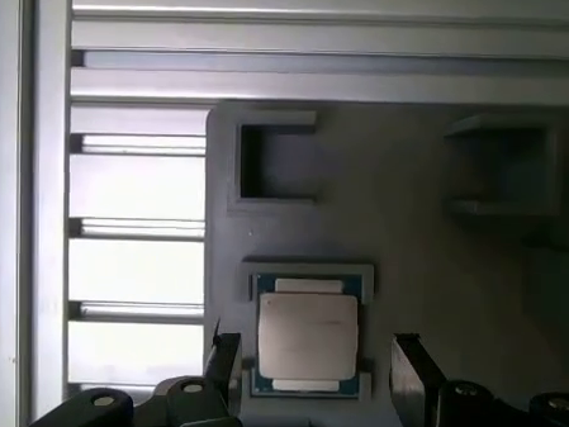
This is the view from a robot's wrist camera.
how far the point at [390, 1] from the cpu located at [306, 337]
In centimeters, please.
Just about 15.6cm.
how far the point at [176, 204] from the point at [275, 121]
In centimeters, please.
Just about 7.2cm.
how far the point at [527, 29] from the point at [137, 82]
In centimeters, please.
Just about 18.2cm.
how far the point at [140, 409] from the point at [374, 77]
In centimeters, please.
Just about 17.5cm.
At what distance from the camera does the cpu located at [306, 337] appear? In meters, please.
The depth is 0.216m.
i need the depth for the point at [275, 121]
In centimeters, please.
Estimated at 18.9cm.
